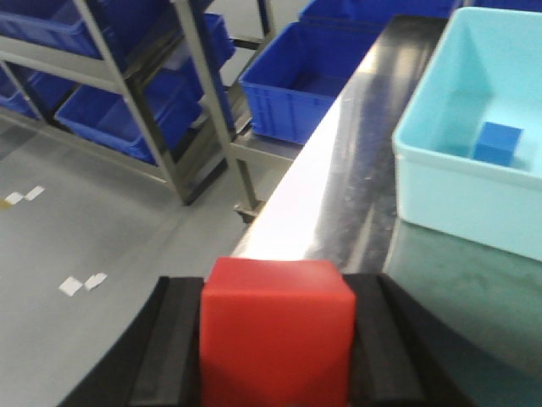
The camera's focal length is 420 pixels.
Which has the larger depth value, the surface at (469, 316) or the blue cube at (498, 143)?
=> The more distant is the blue cube at (498, 143).
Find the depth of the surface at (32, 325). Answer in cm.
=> Depth: 125.5 cm.
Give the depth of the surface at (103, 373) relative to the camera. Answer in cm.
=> It's roughly 7.7 cm from the lens.
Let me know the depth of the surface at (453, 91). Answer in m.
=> That's 0.517 m.
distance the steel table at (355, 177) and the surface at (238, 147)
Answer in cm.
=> roughly 72.7 cm
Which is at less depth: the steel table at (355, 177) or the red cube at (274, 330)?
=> The red cube is closest.
